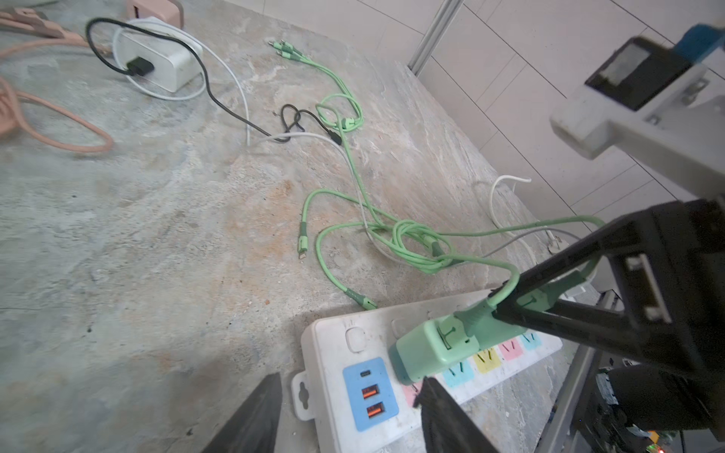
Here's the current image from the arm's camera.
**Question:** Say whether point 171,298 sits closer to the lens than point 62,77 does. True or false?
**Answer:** True

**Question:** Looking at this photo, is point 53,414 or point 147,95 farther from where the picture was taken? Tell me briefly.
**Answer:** Probably point 147,95.

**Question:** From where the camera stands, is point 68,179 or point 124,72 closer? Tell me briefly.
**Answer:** The nearer one is point 68,179.

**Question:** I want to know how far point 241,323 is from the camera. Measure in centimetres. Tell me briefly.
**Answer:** Its depth is about 18 centimeters.

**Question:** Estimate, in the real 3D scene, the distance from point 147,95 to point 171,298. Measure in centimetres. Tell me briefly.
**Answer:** About 20 centimeters apart.

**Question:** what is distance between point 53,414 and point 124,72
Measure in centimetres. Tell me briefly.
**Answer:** They're about 25 centimeters apart.

